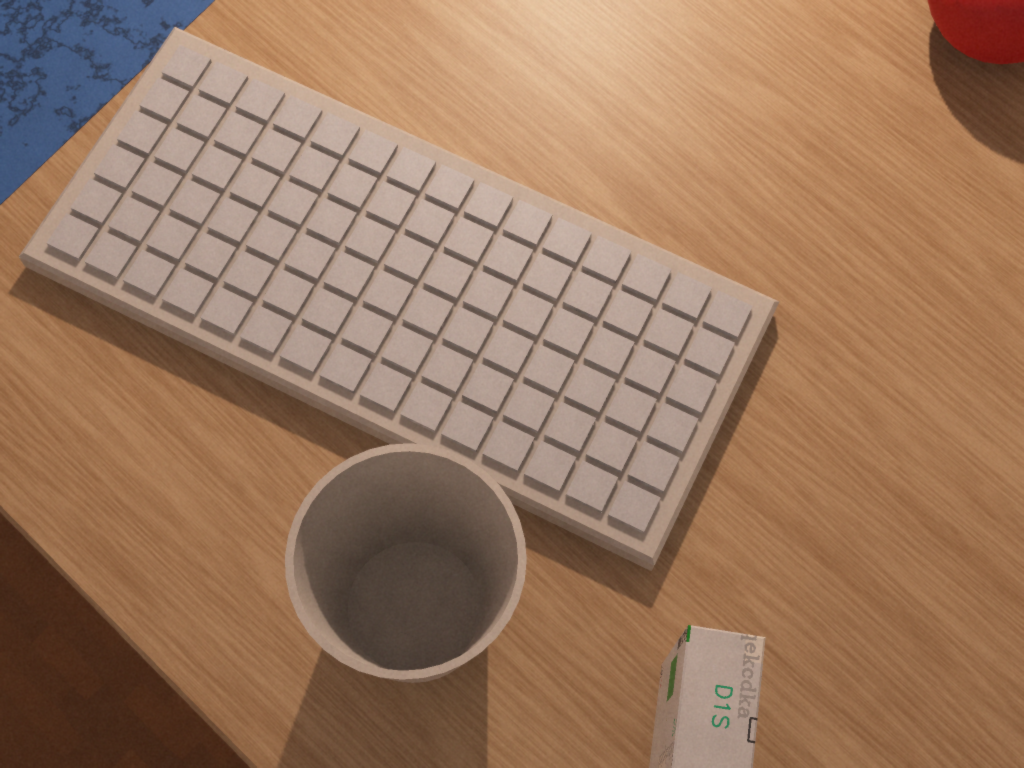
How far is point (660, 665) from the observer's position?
2.003 feet

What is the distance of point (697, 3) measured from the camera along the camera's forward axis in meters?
0.720

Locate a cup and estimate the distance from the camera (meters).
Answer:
(405, 561), 0.619 meters

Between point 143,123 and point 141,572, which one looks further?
point 143,123

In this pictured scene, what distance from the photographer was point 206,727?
1.413 metres

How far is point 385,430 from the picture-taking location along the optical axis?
628mm

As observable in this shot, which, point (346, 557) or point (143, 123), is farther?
point (143, 123)

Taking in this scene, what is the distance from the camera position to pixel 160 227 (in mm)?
654

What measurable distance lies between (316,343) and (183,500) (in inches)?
3.35

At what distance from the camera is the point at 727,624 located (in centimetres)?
61.7

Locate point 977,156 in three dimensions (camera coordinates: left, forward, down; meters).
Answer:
(-0.213, 0.695, -0.104)

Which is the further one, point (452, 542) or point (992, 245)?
point (992, 245)

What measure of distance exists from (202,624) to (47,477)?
92 millimetres

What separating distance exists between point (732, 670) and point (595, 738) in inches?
3.64

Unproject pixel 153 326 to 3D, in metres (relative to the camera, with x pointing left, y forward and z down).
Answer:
(0.153, 0.650, -0.025)

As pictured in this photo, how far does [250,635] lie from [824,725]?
232 mm

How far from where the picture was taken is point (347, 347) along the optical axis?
0.640 meters

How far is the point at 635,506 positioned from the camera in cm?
61.6
